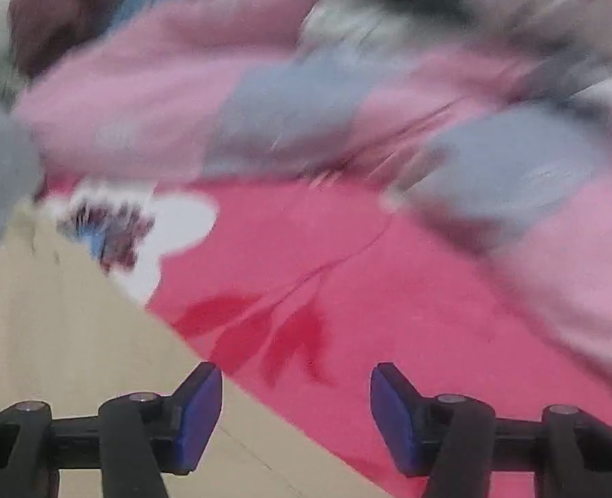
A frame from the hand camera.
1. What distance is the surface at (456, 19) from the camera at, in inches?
21.8 inches, roughly.
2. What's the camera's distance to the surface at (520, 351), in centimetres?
Estimated at 33.9 centimetres.
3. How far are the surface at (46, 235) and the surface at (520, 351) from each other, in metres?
The distance is about 0.427 metres.
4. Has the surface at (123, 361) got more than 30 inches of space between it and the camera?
no
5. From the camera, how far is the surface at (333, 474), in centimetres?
It's about 26.5 centimetres away.
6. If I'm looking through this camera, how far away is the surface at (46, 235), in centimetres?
It's roughly 45.5 centimetres from the lens.
